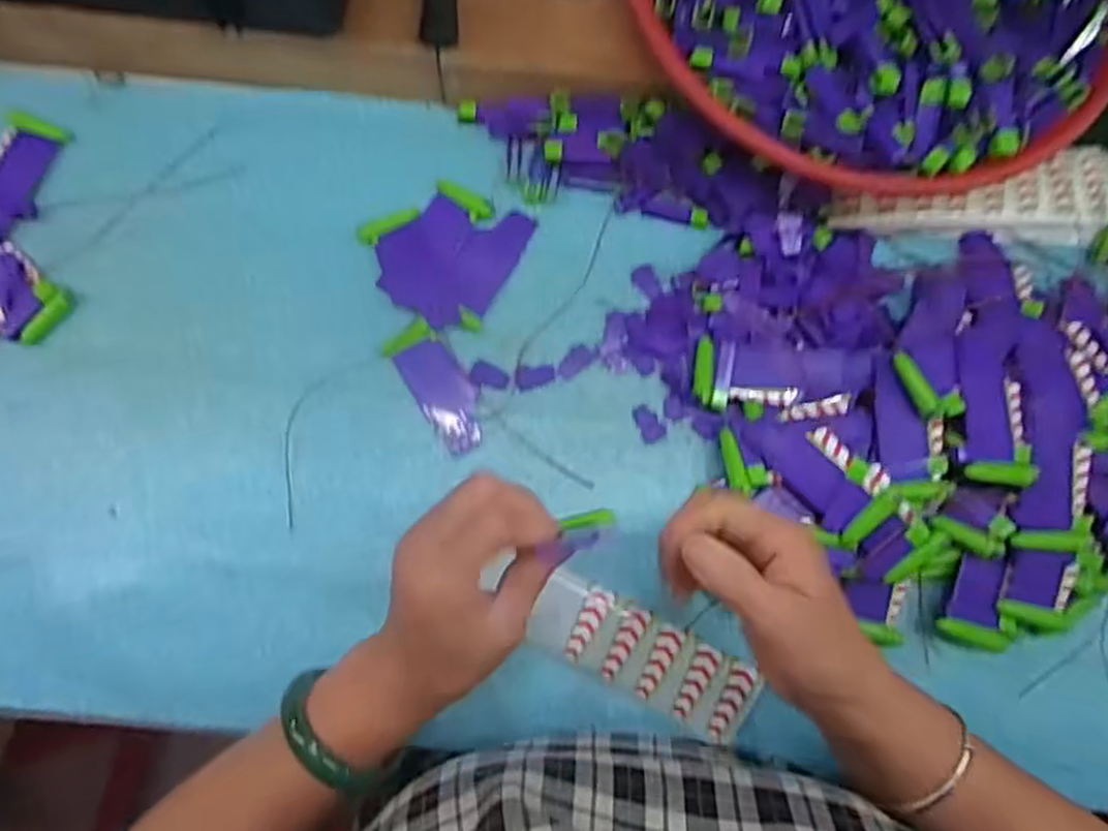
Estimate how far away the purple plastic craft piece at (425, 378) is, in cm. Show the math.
Endpoints: (402, 329), (479, 444)
True size ~ 8.9 cm
Apparent size = sqrt((479 - 402)**2 + (444 - 329)**2) = 138 px
Focal length ~ 740 px
Distance from the camera = focal length * true size / apparent size = 740 * 8.9 / 138 = 47.7 cm
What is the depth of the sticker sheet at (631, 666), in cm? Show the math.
Endpoints: (539, 600), (749, 711)
True size ~ 14.6 cm
Apparent size = sqrt((749 - 539)**2 + (711 - 600)**2) = 238 px
Distance from the camera = focal length * true size / apparent size = 740 * 14.6 / 238 = 45.4 cm
